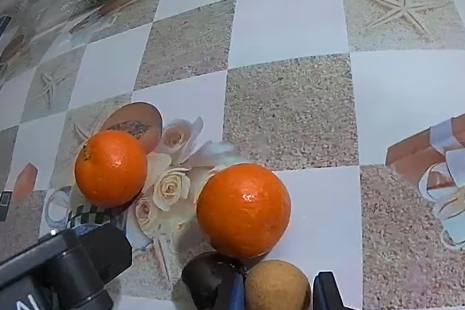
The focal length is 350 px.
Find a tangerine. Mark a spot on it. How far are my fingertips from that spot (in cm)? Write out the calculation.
Where the fingertips would meet: at (276, 289), depth ~ 12.9 cm
Tangerine: at (245, 203), depth ~ 12.2 cm
Forward = object depth - fingertip depth = 12.2 - 12.9 = -0.7 cm
Right of the fingertips ~ -1.1 cm
Down from the fingertips ~ -3.3 cm
Straight-line distance = sqrt(forward**2 + right**2 + down**2) = sqrt((-0.7)**2 + (-1.1)**2 + (-3.3)**2) = 3.5 cm
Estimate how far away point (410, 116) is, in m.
0.147
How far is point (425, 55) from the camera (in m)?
0.154
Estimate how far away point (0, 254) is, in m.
0.201
